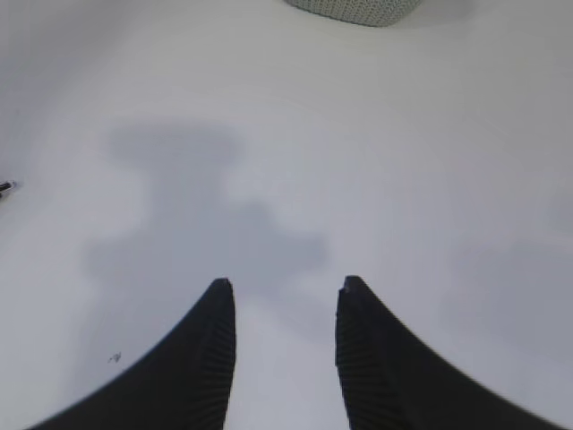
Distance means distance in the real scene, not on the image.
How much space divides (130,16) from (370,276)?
0.283 meters

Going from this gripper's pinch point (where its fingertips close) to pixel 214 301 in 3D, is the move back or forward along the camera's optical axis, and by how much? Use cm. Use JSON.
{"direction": "back", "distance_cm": 2.0}

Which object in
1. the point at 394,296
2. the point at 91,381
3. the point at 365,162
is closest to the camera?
the point at 91,381

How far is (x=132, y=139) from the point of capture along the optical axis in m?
0.331

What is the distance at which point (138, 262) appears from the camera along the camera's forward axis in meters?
0.304

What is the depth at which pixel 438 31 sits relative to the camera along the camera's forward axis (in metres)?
0.390

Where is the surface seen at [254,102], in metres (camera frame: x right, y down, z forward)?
(-0.027, -0.076, 0.351)

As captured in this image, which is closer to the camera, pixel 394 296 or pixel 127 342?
pixel 127 342

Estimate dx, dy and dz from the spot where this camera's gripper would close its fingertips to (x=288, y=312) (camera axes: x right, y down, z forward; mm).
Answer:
(2, 53, 183)

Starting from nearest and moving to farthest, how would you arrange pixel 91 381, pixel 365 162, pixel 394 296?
pixel 91 381 < pixel 394 296 < pixel 365 162

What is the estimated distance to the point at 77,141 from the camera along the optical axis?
326 mm

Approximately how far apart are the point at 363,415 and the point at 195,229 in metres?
0.238

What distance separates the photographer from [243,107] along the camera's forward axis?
0.348 meters

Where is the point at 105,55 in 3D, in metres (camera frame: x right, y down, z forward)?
(-0.145, -0.113, 0.350)

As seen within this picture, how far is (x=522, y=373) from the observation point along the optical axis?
1.005 feet

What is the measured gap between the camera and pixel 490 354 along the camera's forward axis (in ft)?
1.011

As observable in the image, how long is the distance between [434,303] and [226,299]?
9.80 inches

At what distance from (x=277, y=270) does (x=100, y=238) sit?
12.5cm

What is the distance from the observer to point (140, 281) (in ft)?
0.985

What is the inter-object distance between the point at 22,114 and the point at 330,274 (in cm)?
25.6

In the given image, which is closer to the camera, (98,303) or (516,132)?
(98,303)

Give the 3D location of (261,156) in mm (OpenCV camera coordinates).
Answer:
(-20, -32, 337)

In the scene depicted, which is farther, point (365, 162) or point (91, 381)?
point (365, 162)

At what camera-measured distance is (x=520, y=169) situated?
355mm

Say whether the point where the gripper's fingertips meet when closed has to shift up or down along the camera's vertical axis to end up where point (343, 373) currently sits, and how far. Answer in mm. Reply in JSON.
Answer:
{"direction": "down", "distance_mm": 19}

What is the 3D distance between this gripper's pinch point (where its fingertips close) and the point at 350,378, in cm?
2.9

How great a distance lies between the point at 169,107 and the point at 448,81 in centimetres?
23.2
